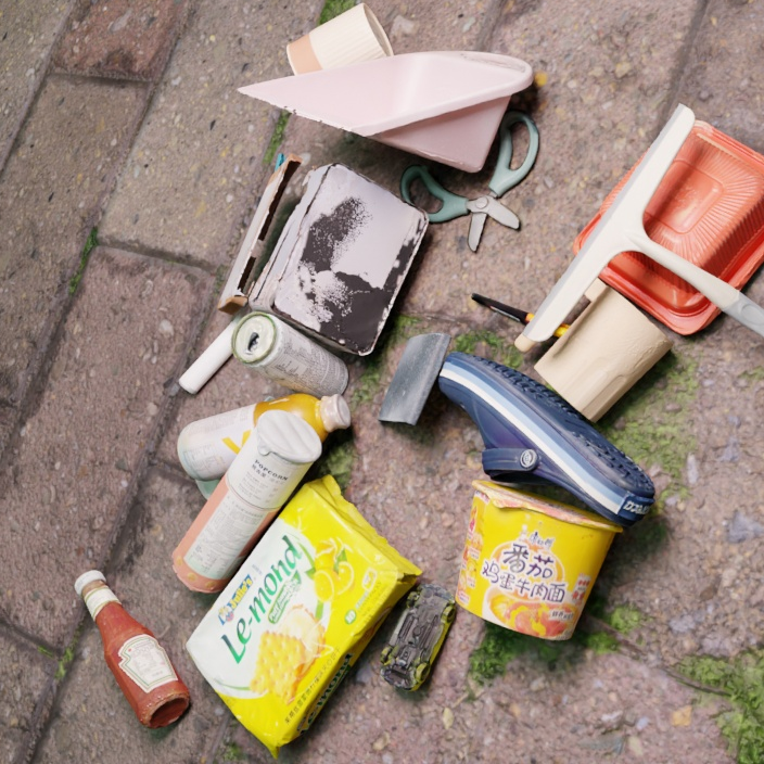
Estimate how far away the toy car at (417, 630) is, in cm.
96.1
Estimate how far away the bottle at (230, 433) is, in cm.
107.2
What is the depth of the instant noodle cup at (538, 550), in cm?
88.6
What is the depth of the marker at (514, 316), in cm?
102.3
